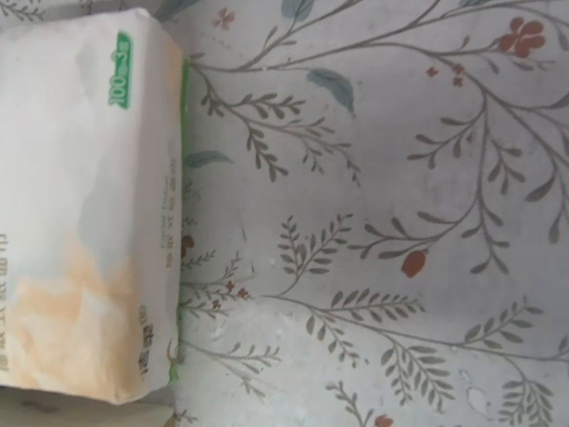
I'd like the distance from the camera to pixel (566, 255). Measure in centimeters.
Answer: 18.6 centimeters
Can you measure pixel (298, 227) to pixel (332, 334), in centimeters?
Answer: 4.5 centimeters
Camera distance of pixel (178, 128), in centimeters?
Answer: 17.9 centimeters
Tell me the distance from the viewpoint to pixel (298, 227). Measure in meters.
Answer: 0.197 meters
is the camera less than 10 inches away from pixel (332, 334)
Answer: yes
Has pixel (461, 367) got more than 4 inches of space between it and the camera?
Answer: yes
